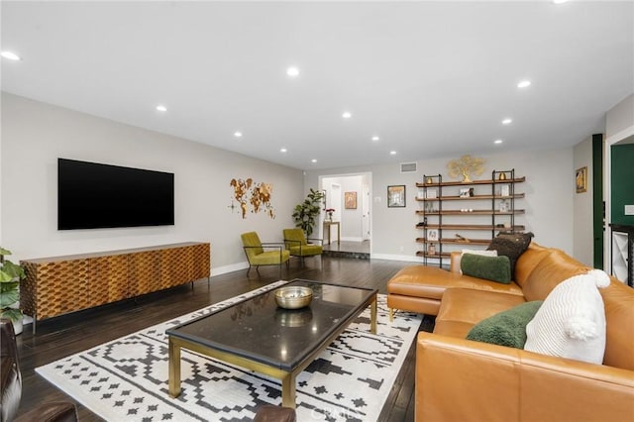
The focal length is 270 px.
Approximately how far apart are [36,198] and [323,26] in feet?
11.9

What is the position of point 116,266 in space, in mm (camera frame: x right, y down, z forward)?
(-2458, 686, 3354)

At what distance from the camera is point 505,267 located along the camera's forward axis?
9.30 ft

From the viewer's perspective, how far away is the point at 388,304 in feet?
9.78

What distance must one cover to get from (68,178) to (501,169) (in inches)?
296

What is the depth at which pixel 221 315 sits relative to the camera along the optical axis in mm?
2127

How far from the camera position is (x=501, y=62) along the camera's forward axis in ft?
7.79

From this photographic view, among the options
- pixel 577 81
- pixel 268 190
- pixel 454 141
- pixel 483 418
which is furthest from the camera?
pixel 268 190

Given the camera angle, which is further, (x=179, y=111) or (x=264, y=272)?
(x=264, y=272)

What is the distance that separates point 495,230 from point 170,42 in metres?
6.51

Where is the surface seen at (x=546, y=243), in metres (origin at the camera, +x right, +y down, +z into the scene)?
(4.80, 0.67, 5.73)

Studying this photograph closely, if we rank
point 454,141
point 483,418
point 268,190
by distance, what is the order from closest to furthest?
point 483,418 < point 454,141 < point 268,190

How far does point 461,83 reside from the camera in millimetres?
2756

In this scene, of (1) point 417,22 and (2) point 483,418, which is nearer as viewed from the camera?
(2) point 483,418

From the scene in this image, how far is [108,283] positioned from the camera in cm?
326

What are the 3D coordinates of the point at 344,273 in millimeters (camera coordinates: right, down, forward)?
(538, 1242, 5402)

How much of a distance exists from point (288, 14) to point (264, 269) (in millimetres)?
4969

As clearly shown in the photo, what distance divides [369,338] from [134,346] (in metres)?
2.17

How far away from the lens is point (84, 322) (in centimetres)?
304

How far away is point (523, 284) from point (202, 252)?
432cm

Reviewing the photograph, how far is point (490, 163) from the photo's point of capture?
19.8 feet

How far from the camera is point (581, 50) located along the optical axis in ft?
7.18

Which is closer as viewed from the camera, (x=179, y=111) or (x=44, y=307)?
(x=44, y=307)
